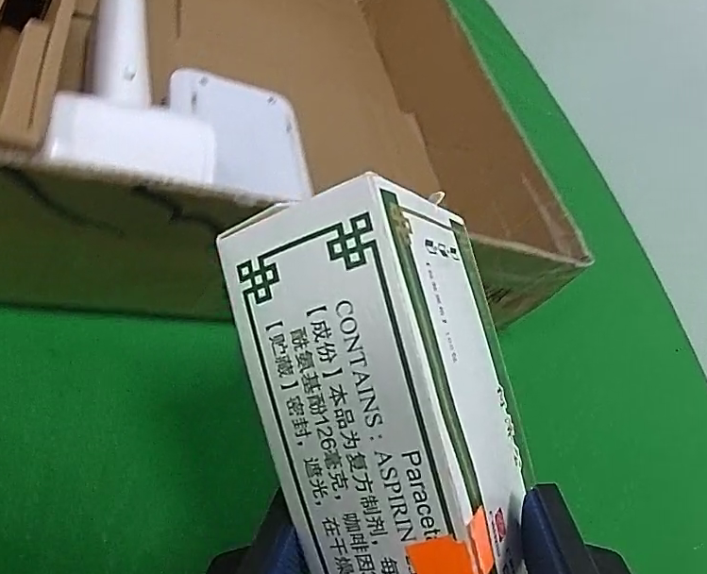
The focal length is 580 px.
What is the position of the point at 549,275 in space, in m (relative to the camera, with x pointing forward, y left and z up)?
(0.261, -0.091, 0.007)

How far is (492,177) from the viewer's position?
30.8 cm

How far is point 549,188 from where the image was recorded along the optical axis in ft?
0.914

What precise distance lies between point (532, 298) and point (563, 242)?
0.033 metres

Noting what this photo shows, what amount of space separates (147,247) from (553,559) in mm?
129

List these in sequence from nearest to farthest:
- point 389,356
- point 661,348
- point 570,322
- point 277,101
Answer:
1. point 389,356
2. point 277,101
3. point 570,322
4. point 661,348

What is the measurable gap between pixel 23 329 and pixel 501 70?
0.602m

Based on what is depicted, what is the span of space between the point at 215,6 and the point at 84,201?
22.4cm

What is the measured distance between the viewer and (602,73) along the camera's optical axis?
681mm

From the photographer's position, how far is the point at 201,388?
185mm

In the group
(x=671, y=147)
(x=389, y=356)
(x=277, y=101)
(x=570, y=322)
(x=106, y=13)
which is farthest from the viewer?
(x=671, y=147)

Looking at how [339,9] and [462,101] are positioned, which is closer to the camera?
[462,101]

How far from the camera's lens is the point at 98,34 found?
19.8cm

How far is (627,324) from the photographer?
44.0 cm

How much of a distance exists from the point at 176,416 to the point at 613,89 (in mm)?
696

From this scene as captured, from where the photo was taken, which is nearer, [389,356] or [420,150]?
[389,356]

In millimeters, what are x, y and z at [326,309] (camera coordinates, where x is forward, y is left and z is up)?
(98, 5, -4)

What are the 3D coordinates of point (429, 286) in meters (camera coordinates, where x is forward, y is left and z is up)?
(0.103, -0.014, 0.000)

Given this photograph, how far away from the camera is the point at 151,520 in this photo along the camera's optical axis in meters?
0.149

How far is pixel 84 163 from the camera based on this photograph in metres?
0.128

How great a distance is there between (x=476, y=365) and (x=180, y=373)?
108 millimetres

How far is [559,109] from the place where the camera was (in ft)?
2.288
